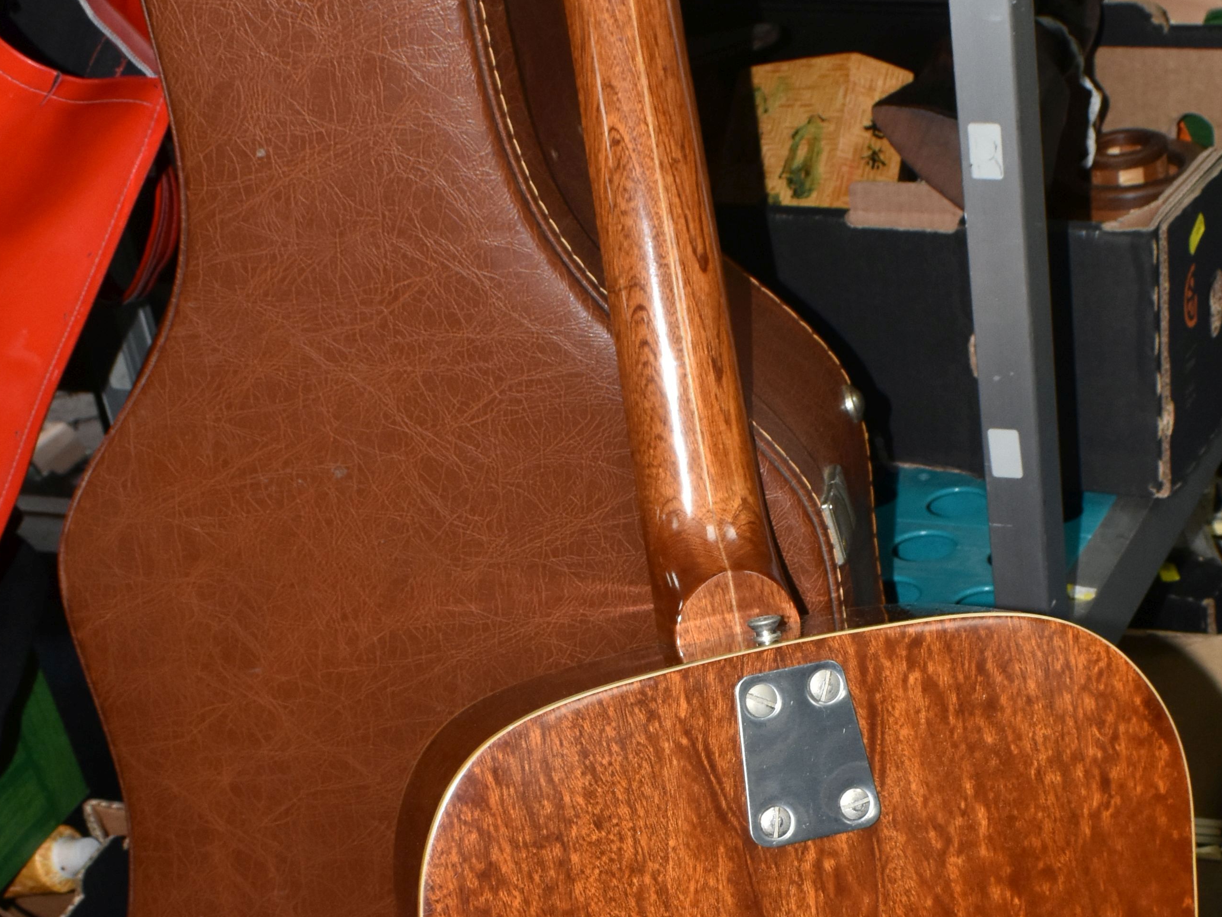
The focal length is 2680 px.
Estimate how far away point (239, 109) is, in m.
1.15
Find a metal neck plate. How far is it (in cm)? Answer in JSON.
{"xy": [803, 756], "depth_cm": 99.5}
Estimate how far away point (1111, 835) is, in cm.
104.3
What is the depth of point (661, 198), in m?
1.08
